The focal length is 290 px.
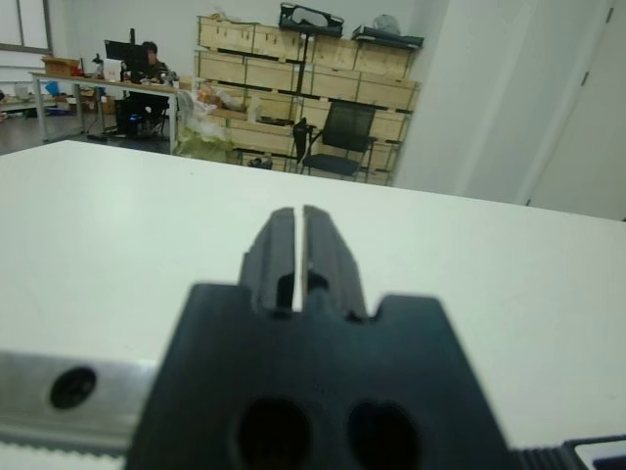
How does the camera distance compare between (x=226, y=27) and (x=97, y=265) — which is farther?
(x=226, y=27)

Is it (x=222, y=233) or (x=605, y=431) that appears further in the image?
(x=222, y=233)

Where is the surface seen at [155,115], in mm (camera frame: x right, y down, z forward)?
(-1557, -1345, 3192)

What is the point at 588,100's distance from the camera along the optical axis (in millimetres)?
1693

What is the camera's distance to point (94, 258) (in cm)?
25.4

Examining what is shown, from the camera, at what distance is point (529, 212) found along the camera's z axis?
0.570 m

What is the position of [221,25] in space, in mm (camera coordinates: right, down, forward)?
(-674, -1913, 2611)

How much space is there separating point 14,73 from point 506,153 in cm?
519.9

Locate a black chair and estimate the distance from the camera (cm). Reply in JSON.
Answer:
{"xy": [344, 136], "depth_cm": 263.8}

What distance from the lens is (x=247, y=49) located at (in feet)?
8.789

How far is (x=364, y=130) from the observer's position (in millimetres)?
2602

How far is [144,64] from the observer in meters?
2.778

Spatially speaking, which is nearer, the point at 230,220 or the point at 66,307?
the point at 66,307

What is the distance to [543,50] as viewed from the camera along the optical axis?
6.084ft

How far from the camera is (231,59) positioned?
271.3 cm

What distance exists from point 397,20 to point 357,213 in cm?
318.9

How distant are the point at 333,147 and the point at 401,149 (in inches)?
26.07

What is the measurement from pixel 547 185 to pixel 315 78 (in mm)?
2071
